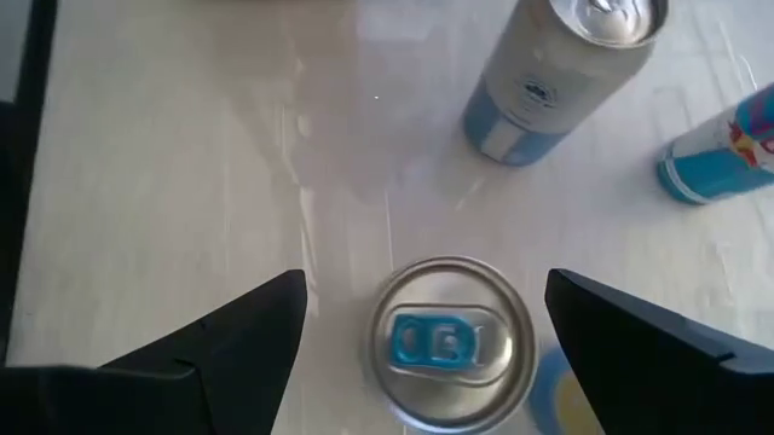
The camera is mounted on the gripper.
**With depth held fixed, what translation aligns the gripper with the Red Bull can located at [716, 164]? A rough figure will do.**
Right: 188 mm / up: 3 mm.

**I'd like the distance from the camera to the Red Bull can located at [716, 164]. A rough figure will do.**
About 239 mm.

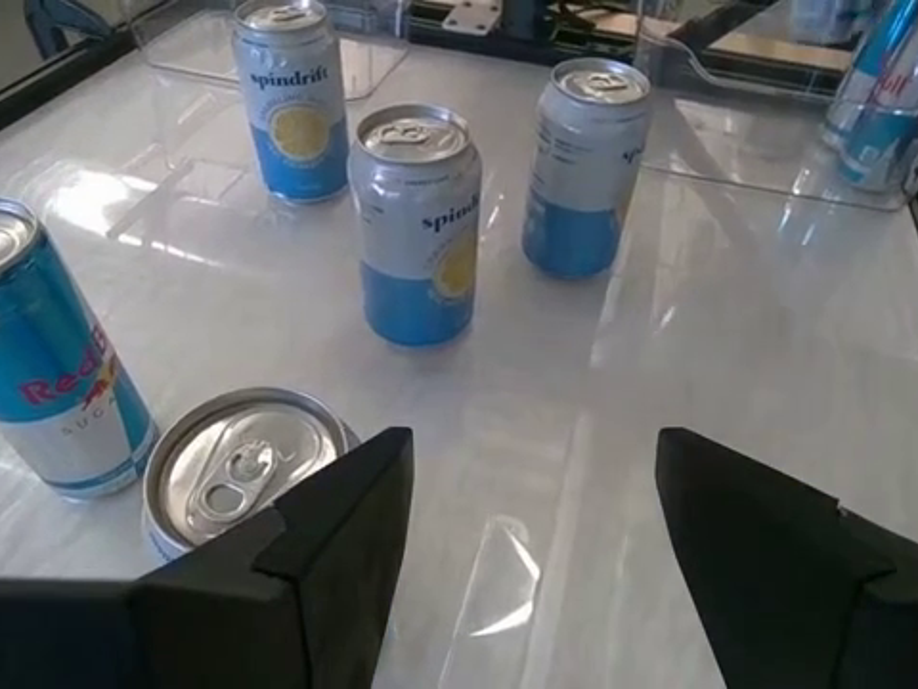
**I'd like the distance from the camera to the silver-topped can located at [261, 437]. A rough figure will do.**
About 180 mm.

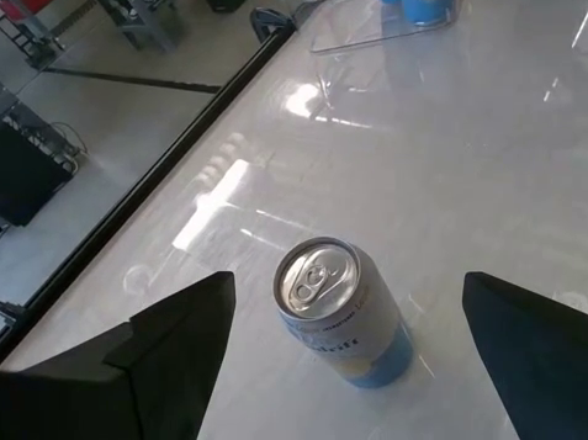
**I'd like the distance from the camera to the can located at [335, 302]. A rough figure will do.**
About 215 mm.

